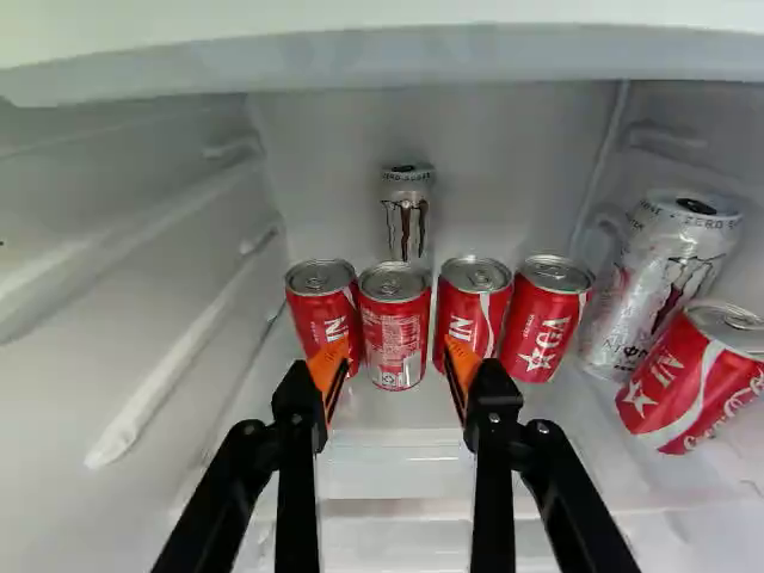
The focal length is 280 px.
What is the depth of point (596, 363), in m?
0.252
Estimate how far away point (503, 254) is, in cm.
37.5
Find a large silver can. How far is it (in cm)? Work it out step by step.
Location: (407, 184)
Opposite edges: (384, 214), (429, 216)
Size in the image = sqrt((429 - 384)^2 + (216 - 214)^2) = 45 px
Physical size ≈ 4.6 cm
Distance from the camera = focal length * physical size / size in the image = 280 * 4.6 / 45 = 28.6 cm
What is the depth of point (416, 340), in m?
0.224
